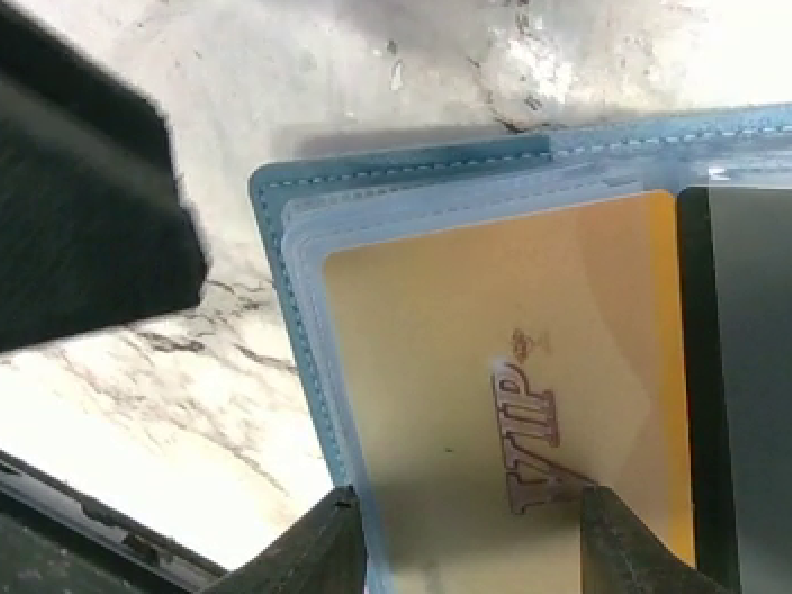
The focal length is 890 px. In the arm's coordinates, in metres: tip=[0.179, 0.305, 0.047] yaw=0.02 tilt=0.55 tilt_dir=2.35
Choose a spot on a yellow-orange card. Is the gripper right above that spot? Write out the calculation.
Yellow-orange card: at (514, 365)
Where the gripper would land: (478, 508)
Offset right in the picture ≈ 0.006 m
Offset up in the picture ≈ 0.026 m
Picture right, in the arm's axes = (cos(yaw), sin(yaw)) = (cos(0.02), sin(0.02)) = (1.000, 0.020)
Picture up, in the arm's axes = (-sin(yaw), cos(yaw)) = (-0.020, 1.000)
Move = offset right × picture right + offset up × picture up = 0.006 × (1.000, 0.020) + 0.026 × (-0.020, 1.000) = (0.005, 0.026) m
Goal = tip + move = (0.179, 0.305) + (0.005, 0.026) = (0.184, 0.331) m
Distance to move = √(0.005² + 0.026²) = 0.026 m
Lined up (within 0.02 m)? 0.026 ≥ 0.02, so no
